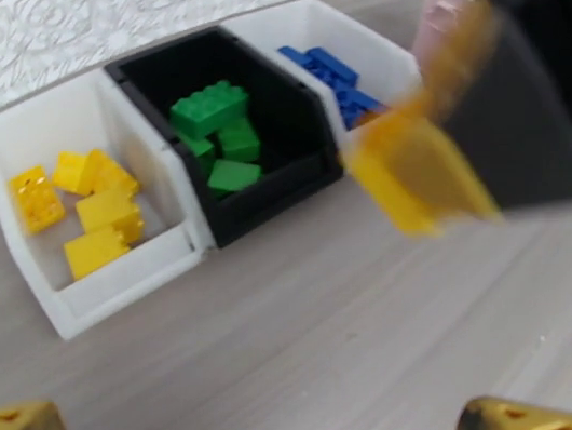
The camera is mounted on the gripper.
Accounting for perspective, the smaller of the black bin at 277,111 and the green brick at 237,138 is the green brick.
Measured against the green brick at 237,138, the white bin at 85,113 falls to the left in the image.
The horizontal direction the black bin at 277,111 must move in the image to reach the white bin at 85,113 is left.
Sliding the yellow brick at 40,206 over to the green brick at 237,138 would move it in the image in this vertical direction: up.
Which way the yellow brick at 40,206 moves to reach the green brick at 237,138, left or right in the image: right.
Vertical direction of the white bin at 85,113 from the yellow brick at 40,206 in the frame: up
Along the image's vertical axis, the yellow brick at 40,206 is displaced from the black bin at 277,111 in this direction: down.
